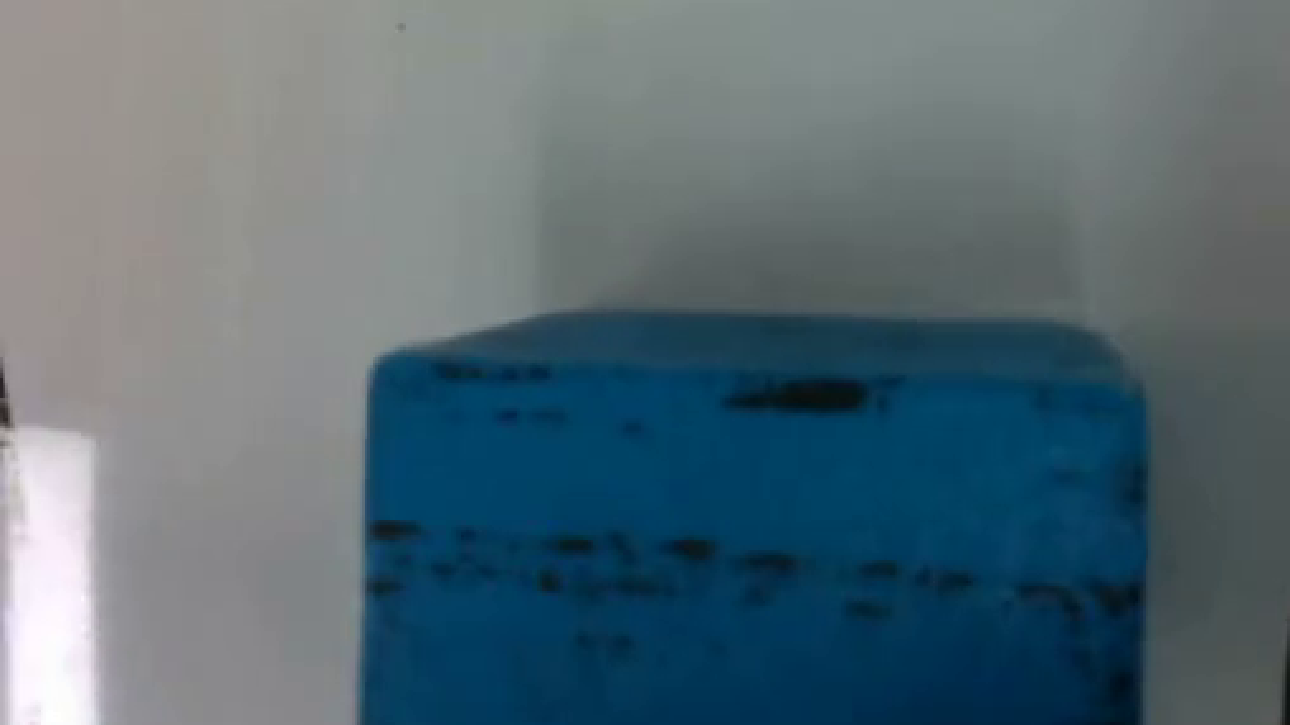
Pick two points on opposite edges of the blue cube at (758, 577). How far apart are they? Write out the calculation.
True size ≈ 5.0 cm
Opposite edges: (366, 577), (1141, 577)
Size in pixels = 1141 - 366 = 775 px
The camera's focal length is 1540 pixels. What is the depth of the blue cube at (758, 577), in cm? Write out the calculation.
Distance from the camera = focal length · true size / size in pixels = 1540 · 5.0 / 775 = 9.9 cm
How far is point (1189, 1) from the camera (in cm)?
14.5
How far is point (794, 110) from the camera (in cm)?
14.9
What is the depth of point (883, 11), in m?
0.148
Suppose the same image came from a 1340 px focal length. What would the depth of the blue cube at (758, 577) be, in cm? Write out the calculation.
Distance from the camera = focal length · true size / size in pixels = 1340 · 5.0 / 775 = 8.6 cm
